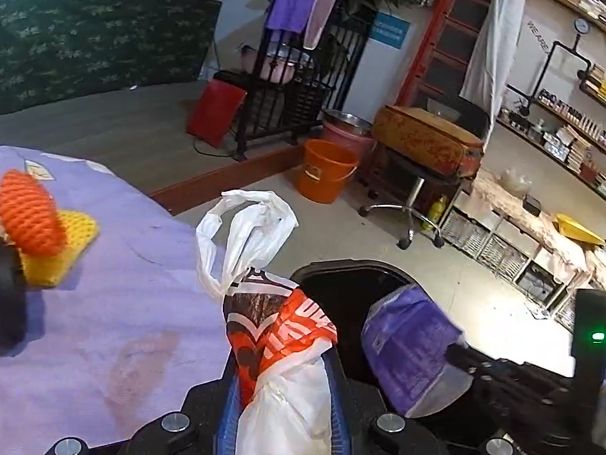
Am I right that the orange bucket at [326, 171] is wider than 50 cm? No
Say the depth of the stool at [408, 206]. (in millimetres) It's about 1834 mm away.
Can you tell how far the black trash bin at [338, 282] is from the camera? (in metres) Close to 0.467 m.
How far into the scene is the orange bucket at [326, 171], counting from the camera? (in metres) Approximately 1.727 m.
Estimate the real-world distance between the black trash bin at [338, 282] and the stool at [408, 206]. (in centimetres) It's about 152.2 cm.
